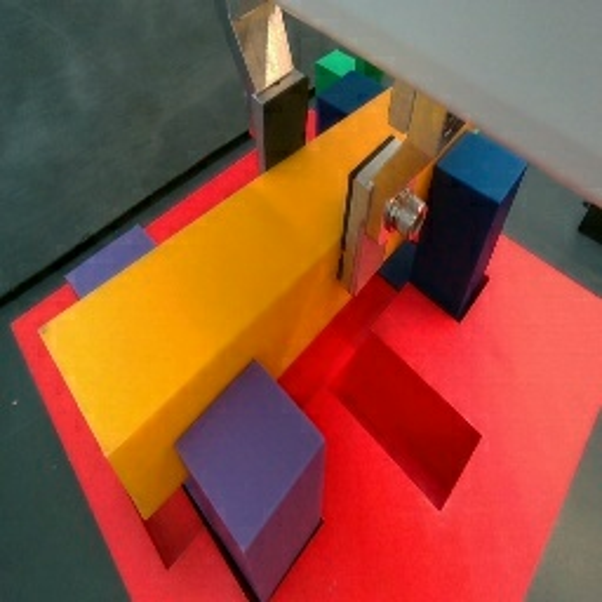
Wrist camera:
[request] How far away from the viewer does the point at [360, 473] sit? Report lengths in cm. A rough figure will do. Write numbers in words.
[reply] fifteen centimetres
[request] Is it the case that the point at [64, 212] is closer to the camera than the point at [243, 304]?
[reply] no
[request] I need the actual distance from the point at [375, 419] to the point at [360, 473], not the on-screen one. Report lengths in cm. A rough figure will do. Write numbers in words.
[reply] six centimetres
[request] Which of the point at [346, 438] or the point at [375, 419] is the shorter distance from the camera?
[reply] the point at [346, 438]
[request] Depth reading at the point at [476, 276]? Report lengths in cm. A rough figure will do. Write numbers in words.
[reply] eighteen centimetres
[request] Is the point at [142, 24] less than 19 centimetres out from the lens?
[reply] no
